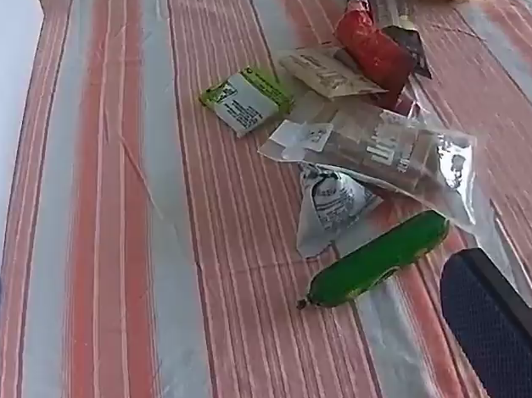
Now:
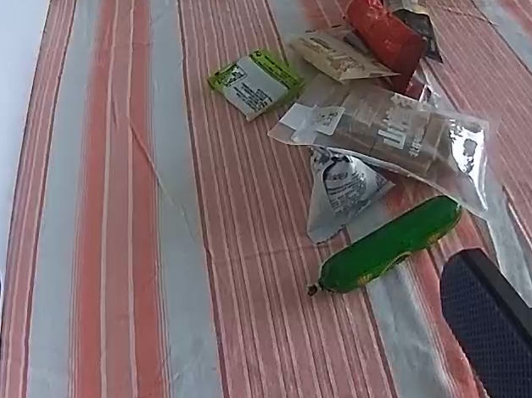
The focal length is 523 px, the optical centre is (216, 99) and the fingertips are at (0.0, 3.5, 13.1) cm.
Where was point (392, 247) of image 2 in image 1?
[380, 262]
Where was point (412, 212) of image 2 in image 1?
[400, 227]
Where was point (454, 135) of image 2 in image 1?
[442, 150]
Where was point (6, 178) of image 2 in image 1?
[0, 193]
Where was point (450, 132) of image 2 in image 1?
[438, 148]
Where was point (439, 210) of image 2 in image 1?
[427, 225]
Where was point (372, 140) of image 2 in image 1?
[360, 156]
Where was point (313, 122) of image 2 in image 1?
[302, 139]
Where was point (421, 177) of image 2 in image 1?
[409, 193]
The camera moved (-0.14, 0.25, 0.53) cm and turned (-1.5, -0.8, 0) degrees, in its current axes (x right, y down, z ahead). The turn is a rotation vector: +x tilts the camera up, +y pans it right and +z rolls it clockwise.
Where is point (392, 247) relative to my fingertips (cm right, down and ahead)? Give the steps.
Same point in image 1: (380, 262)
Lens distortion: too large to triangulate
Depth by eye ≈ 26.9 cm
Right of the camera ≈ 9.7 cm
Down from the camera ≈ 8.2 cm
From the fingertips = (right, down, depth) - fingertips = (9.7, 8.2, 26.9) - (0.0, 3.5, 13.1) = (9.7, 4.7, 13.8) cm
Between the fingers? no
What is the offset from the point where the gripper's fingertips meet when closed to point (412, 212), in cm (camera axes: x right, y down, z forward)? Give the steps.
Same point in image 1: (400, 227)
Lens distortion: too large to triangulate
Depth by eye ≈ 28.4 cm
Right of the camera ≈ 11.4 cm
Down from the camera ≈ 6.6 cm
From the fingertips = (right, down, depth) - fingertips = (11.4, 6.6, 28.4) - (0.0, 3.5, 13.1) = (11.4, 3.1, 15.3) cm
Between the fingers? no
